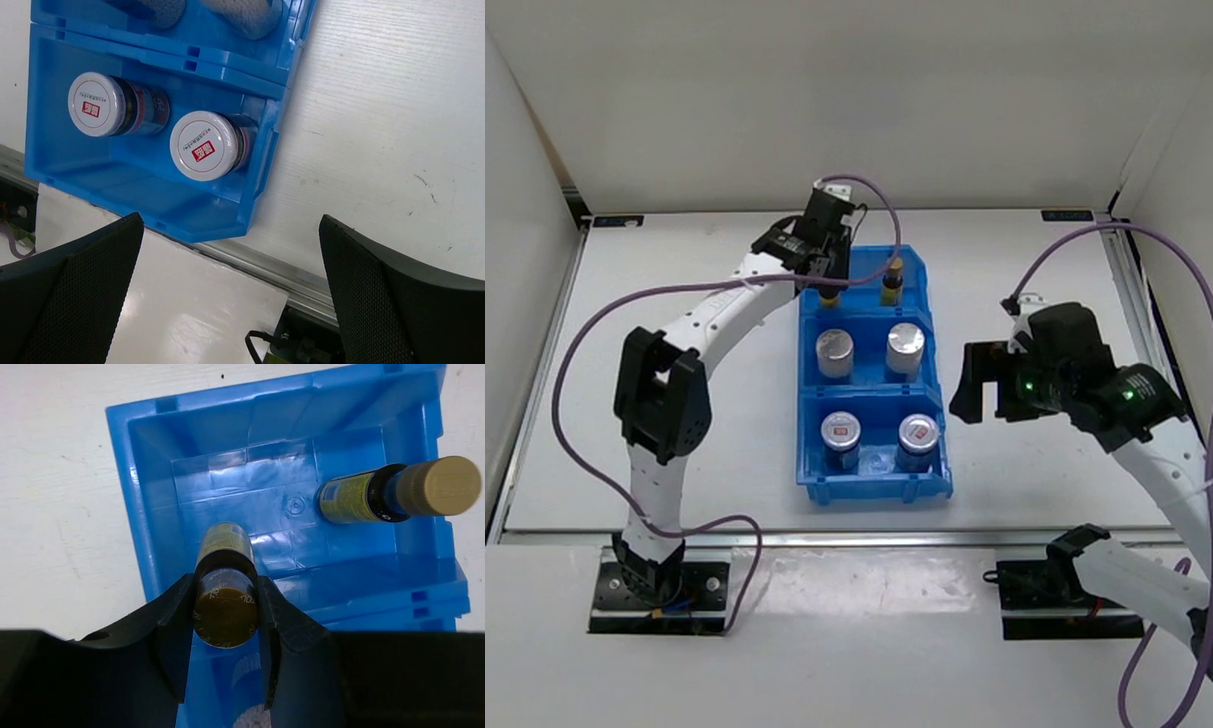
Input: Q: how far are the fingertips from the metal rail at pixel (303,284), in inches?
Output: Approximately 9.6 inches
